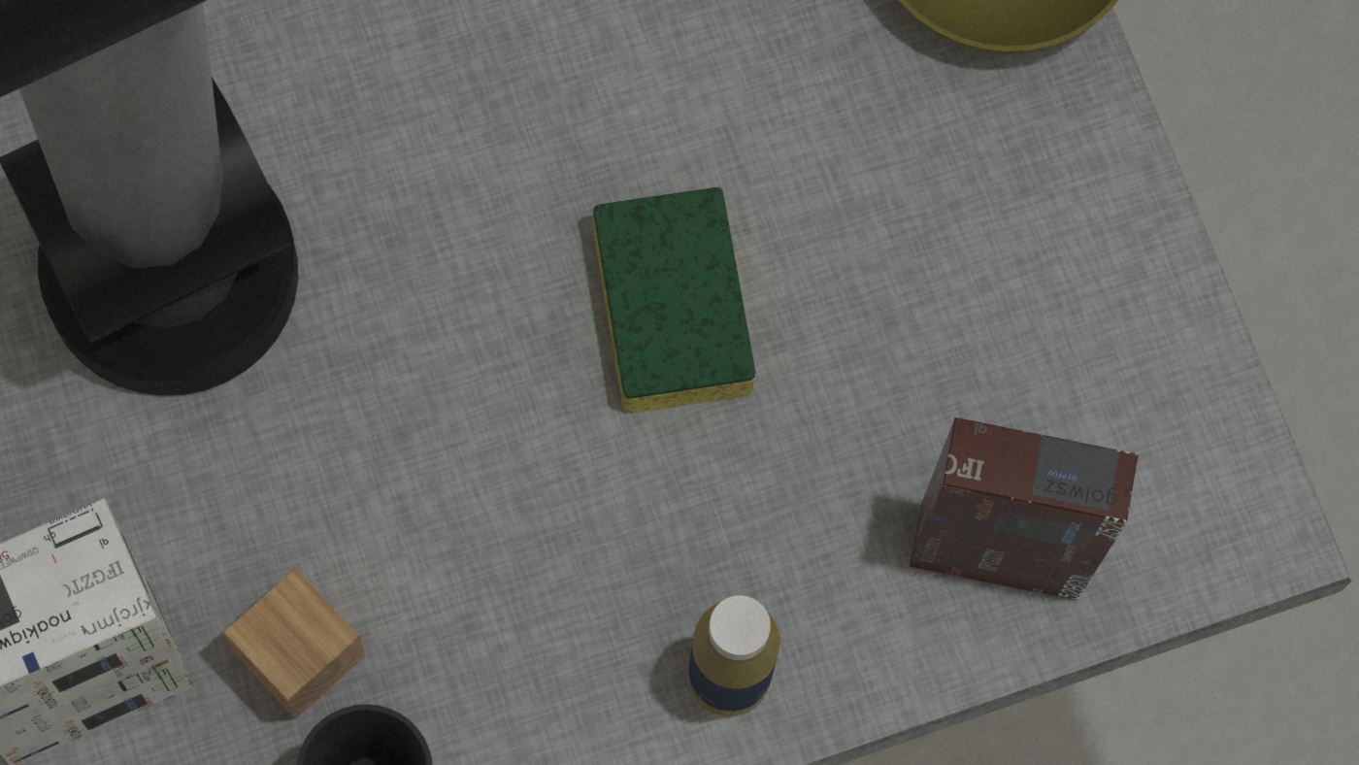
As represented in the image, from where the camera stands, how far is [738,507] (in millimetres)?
1783

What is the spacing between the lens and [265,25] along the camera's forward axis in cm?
185.5

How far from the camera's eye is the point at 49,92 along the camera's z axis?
4.187 feet

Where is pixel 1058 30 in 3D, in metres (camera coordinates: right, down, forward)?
(0.211, -0.196, 1.845)

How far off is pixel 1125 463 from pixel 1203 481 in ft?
0.617

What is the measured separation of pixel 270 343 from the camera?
5.877 feet

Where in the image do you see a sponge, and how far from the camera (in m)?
(673,300), 1.780 m

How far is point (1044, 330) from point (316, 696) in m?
0.442

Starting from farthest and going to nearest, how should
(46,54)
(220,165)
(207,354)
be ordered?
(207,354) > (220,165) > (46,54)

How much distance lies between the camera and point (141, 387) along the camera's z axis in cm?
177.7

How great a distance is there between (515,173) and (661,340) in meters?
0.138

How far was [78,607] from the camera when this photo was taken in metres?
1.587

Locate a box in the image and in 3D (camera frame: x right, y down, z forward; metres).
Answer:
(1022,509), at (0.168, 0.062, 1.626)

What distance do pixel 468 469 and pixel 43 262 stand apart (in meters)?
0.253

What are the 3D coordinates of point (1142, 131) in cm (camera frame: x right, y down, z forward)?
(25.8, -14.0, 185.2)

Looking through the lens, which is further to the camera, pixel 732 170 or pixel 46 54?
pixel 732 170

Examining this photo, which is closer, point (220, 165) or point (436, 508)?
point (220, 165)

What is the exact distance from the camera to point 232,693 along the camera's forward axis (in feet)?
5.727

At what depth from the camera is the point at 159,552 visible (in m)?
1.766
